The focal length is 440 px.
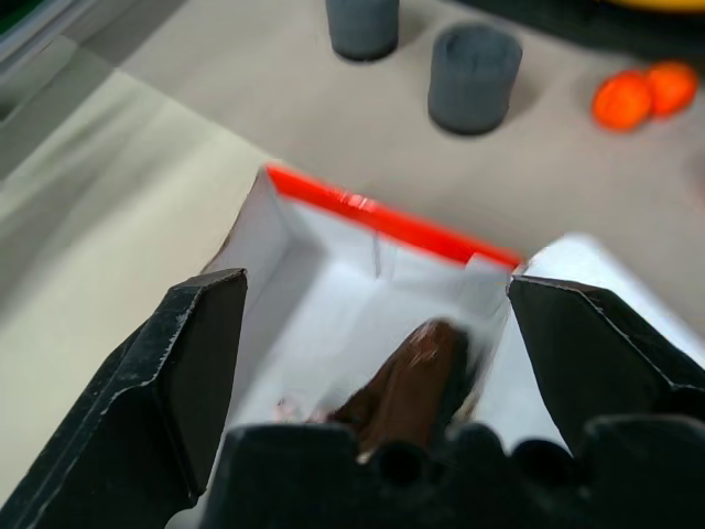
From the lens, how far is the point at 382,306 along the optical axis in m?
0.285

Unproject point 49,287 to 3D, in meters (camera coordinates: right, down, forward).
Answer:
(-0.226, 0.018, 0.327)

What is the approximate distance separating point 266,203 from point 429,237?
100 mm

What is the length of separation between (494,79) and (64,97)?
40.1cm

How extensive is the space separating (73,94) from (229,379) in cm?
46.0

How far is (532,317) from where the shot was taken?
0.311ft

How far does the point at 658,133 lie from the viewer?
0.340 m

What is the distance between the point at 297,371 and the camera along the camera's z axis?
0.274 metres

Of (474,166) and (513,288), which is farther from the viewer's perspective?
(474,166)

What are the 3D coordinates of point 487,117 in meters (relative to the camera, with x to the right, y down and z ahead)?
(0.111, -0.116, 0.343)

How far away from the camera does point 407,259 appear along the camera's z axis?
25.2 centimetres

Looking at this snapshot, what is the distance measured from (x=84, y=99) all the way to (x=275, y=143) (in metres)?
0.210

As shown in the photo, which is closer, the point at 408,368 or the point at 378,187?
the point at 408,368

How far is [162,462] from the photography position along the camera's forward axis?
62mm

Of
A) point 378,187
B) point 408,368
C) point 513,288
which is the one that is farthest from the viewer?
point 378,187

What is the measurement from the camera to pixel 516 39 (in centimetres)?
32.1

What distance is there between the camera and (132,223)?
34.7cm

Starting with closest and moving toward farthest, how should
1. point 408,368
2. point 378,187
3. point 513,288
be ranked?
point 513,288 < point 408,368 < point 378,187

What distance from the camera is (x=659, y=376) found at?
2.38 inches

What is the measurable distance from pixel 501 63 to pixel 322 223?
18.5cm

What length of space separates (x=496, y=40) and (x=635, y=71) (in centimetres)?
11.3

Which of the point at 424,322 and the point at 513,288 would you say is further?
the point at 424,322

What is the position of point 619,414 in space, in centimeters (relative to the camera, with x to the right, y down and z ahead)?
(4.2, 2.3, 6.6)
